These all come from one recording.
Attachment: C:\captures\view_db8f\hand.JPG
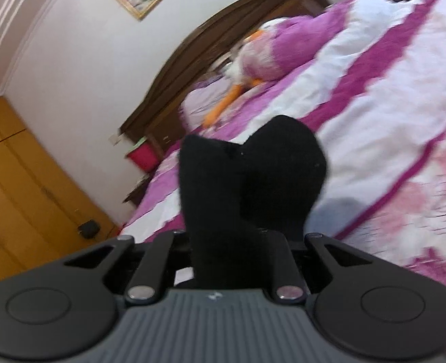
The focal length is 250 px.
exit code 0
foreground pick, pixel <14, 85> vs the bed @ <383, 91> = bed @ <383, 91>
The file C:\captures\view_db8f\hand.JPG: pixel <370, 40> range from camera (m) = 0.51
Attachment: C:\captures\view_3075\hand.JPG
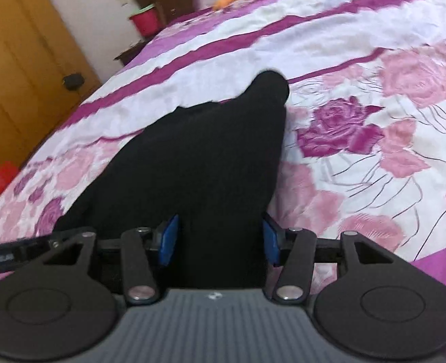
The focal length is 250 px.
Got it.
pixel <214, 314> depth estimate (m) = 0.05
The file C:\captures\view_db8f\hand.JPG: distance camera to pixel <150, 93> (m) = 2.00
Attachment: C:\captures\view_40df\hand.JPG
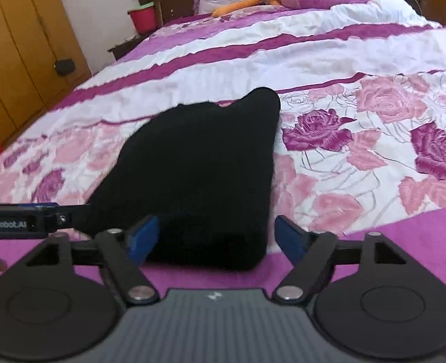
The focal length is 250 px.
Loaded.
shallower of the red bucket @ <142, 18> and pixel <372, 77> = pixel <372, 77>
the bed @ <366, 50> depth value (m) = 0.40
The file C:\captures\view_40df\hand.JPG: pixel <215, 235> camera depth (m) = 0.18
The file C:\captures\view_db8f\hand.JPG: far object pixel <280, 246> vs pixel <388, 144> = pixel <388, 144>
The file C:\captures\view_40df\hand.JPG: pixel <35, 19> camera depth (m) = 1.57
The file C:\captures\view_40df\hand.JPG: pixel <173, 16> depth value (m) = 1.79
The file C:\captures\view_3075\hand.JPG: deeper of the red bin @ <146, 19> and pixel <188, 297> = red bin @ <146, 19>
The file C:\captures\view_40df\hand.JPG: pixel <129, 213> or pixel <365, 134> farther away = pixel <365, 134>
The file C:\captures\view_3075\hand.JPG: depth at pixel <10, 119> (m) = 1.52
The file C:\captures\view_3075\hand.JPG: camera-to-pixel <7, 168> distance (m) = 1.39
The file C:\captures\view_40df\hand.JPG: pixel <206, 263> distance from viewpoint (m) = 0.20
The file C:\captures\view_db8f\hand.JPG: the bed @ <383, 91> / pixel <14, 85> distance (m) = 3.31
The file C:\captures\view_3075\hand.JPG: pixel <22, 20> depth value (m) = 1.48
